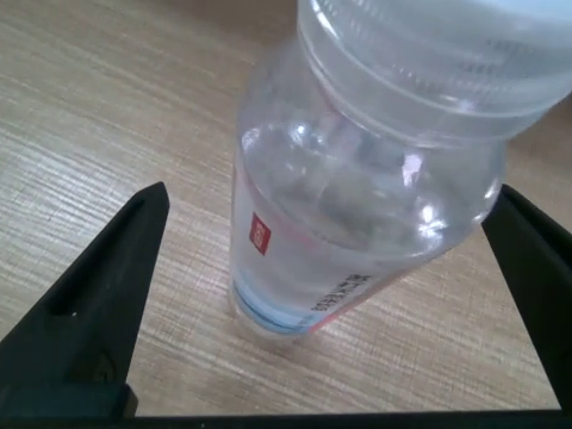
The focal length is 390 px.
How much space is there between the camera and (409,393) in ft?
0.693

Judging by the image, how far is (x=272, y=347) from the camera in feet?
0.693

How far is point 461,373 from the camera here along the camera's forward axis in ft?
0.721

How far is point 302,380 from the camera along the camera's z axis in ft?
0.679

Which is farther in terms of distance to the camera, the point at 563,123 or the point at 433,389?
the point at 563,123

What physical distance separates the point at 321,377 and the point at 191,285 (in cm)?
8.7

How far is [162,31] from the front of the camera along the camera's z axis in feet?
0.911

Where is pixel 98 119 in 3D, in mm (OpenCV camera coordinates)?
(-119, -60, 246)

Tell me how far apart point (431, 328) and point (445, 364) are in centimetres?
2.0

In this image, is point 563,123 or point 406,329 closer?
point 406,329

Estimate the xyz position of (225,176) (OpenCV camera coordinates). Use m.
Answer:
(-0.038, -0.024, 0.246)

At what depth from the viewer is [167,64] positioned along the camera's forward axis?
0.881ft

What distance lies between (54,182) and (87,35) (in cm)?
11.3

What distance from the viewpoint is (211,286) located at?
220 mm

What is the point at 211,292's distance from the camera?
21.8 centimetres

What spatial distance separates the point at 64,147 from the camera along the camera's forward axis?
23.7 cm

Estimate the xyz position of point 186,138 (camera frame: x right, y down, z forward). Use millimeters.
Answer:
(-64, -49, 251)

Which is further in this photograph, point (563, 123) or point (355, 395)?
point (563, 123)

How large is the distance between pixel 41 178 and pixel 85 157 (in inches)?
1.05

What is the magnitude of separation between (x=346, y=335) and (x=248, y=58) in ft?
0.657

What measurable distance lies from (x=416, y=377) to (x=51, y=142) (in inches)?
10.02
